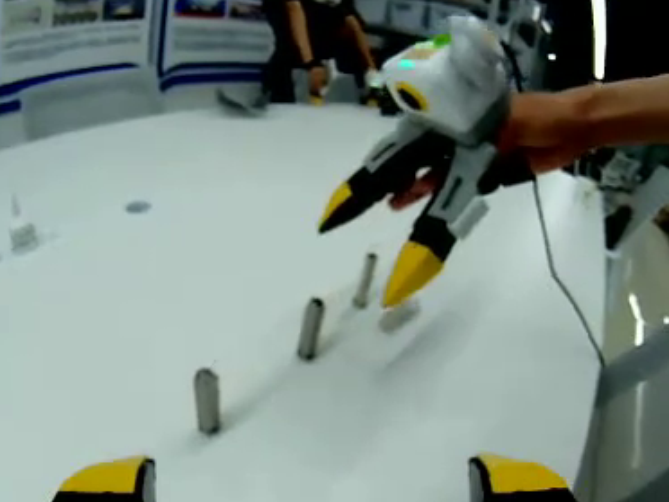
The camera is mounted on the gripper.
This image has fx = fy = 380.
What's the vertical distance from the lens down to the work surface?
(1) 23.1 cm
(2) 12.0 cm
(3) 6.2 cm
1
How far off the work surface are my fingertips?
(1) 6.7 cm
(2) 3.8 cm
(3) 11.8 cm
3
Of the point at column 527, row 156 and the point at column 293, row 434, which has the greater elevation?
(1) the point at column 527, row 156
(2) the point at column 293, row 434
1
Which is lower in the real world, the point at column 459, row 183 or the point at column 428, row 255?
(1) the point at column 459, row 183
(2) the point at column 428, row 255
2
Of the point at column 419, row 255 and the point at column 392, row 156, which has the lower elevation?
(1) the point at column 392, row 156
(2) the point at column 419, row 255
2
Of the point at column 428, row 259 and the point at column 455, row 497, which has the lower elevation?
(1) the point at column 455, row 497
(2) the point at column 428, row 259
1
